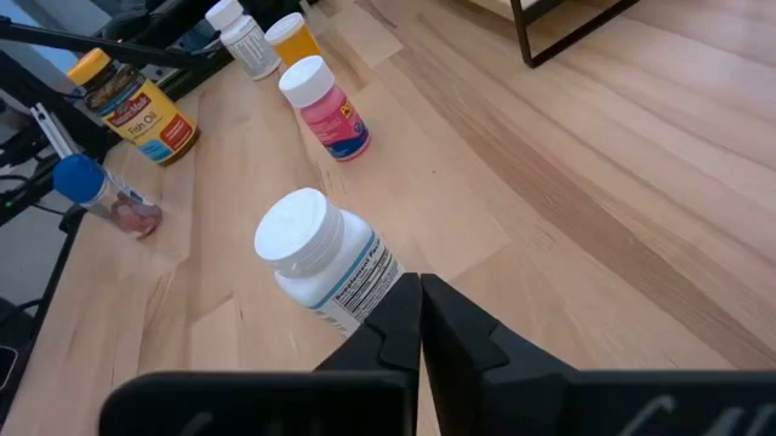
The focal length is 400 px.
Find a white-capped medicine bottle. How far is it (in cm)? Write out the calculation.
Position in the image: (335, 265)
Opposite edges: (291, 295), (356, 216)
Apparent size = sqrt((356 - 291)**2 + (295 - 216)**2) = 102 px
True size ~ 4.8 cm
Distance from the camera = focal length * true size / apparent size = 400 * 4.8 / 102 = 18.8 cm
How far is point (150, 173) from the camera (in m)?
0.517
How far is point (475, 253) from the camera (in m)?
0.224
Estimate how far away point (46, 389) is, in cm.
33.5
